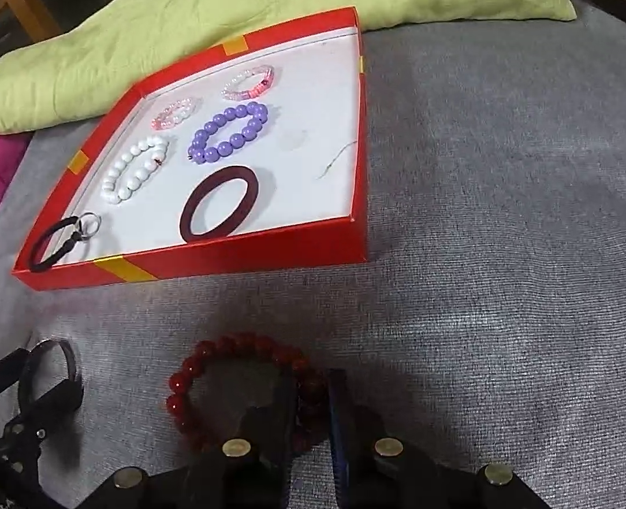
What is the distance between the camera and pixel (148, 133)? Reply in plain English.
I'd say 11 in.
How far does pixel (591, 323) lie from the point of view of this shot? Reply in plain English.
Depth: 4 in.
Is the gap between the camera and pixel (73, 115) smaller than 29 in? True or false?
true
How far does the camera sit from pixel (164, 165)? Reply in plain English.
Depth: 10 in.
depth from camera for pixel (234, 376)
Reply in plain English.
Somewhere near 5 in.
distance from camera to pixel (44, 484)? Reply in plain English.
I'd say 5 in.
